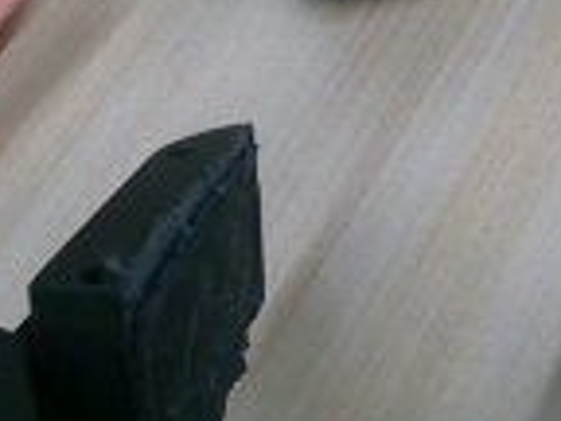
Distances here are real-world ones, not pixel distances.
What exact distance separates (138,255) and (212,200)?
0.042 ft

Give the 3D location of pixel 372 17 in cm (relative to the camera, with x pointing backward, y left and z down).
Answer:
(-13.3, -1.5, -3.1)

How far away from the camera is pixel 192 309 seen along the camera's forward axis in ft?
0.256

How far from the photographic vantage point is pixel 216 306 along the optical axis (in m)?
0.084

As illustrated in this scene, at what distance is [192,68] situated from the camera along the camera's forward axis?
0.133 meters

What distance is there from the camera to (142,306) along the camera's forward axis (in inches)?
2.69

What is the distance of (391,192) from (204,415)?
0.168ft

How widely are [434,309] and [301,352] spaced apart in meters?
0.019

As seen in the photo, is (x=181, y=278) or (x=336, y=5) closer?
(x=181, y=278)

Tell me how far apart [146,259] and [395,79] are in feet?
0.227

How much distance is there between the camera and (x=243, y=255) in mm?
91

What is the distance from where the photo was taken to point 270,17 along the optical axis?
135mm

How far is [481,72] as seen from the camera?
128mm

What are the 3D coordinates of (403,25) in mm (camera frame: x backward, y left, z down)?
(-132, -19, -29)

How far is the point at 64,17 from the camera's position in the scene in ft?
0.452

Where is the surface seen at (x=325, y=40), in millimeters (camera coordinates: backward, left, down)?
(-133, -7, -27)

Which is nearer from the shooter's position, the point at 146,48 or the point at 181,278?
the point at 181,278

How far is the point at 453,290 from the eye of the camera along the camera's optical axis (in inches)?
4.64

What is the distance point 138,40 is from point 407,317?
59 millimetres

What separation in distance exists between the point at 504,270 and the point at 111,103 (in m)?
0.063
